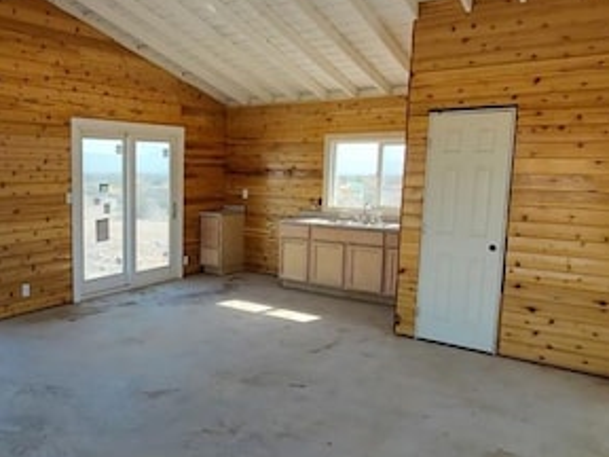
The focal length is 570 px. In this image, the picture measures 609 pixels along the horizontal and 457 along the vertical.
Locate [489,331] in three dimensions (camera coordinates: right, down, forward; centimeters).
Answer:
(138, 81, 499)

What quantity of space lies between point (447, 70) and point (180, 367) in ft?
10.2

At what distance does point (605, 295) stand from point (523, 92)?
61.2 inches

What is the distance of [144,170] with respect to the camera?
6449 millimetres

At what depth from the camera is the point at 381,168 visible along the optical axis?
7.22m

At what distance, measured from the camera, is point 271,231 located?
25.7 ft

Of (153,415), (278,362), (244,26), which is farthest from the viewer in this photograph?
(244,26)

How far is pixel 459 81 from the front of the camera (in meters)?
4.86

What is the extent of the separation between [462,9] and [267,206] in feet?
12.4

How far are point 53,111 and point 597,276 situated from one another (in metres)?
4.70

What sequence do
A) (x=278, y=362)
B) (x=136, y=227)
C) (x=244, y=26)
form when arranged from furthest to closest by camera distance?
(x=136, y=227), (x=244, y=26), (x=278, y=362)

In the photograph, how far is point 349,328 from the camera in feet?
17.7

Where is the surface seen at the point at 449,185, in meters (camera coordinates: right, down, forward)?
(1.09, -0.35, 4.99)

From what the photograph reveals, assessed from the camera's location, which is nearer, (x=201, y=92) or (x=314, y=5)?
(x=314, y=5)

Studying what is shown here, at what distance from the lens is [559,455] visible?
3372 mm

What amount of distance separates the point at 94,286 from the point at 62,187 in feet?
3.88

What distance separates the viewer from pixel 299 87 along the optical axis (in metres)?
7.07

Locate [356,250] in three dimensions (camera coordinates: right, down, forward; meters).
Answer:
(0.50, 0.24, 6.53)

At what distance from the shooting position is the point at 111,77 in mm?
5805

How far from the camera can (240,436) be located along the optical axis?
3.13m

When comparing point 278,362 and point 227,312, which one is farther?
point 227,312

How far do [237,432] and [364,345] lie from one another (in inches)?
76.5

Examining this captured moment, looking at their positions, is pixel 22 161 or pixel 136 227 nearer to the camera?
pixel 22 161
